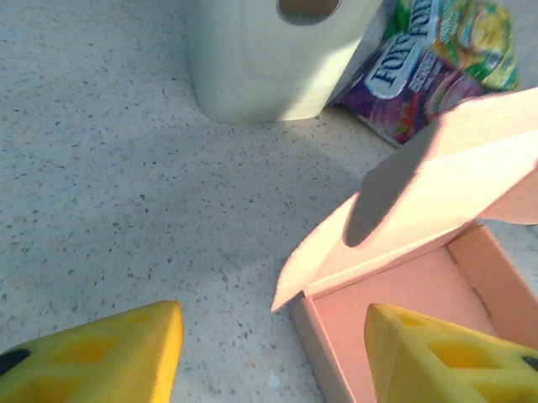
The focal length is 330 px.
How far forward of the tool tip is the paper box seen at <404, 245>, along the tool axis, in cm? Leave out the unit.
11.4

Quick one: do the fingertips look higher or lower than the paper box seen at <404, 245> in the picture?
Lower

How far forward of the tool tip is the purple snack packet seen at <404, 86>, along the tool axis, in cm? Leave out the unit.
24.4

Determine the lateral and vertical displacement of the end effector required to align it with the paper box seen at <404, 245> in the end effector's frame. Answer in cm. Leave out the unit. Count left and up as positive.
(-8.7, -5.2)

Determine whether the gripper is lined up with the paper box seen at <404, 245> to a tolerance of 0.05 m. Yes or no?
No

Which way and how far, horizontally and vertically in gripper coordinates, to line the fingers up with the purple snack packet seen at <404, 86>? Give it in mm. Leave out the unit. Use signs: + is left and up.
(-117, 32)

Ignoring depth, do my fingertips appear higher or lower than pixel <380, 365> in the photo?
Higher

